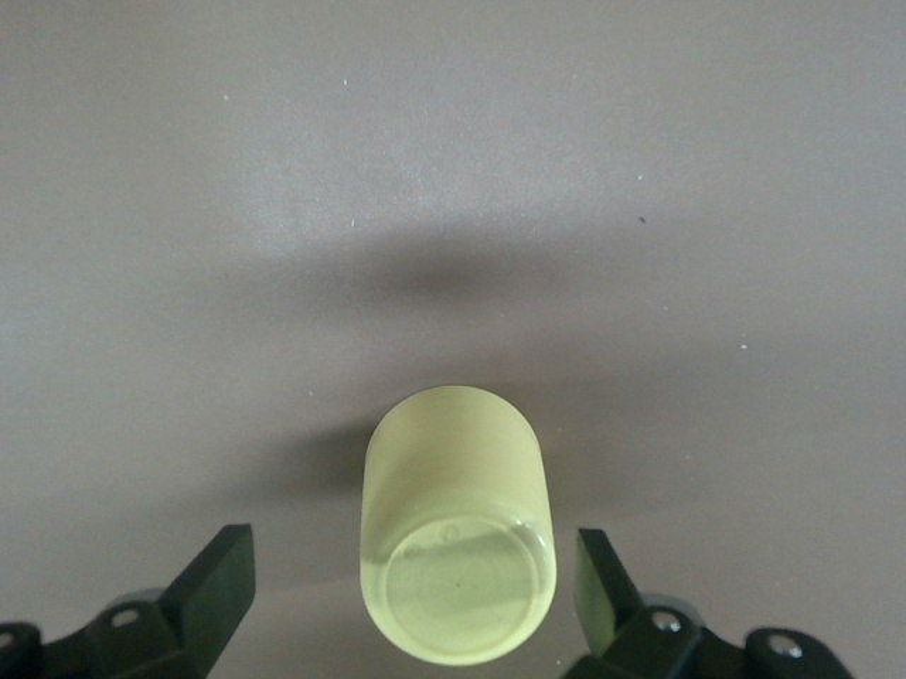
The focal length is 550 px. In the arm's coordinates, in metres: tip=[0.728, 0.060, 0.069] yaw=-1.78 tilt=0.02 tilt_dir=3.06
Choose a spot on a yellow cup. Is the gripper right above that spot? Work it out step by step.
Yellow cup: pixel (457, 534)
Going straight down, the gripper lands at: (420, 540)
Offset right in the picture: about 0.011 m
Offset up in the picture: about 0.010 m
Picture right, in the arm's axes = (cos(yaw), sin(yaw)) = (cos(-1.78), sin(-1.78)) = (-0.208, -0.978)
Picture up, in the arm's axes = (-sin(yaw), cos(yaw)) = (0.978, -0.208)
Move = offset right * picture right + offset up * picture up = 0.011 * (-0.208, -0.978) + 0.010 * (0.978, -0.208) = (0.007, -0.013) m
Goal = tip + move = (0.728, 0.060) + (0.007, -0.013) = (0.735, 0.047) m
Distance to move = sqrt(0.007^2 + (-0.013)^2) = 0.015 m
Lined up (within 0.02 m)? 0.015 < 0.02, so yes
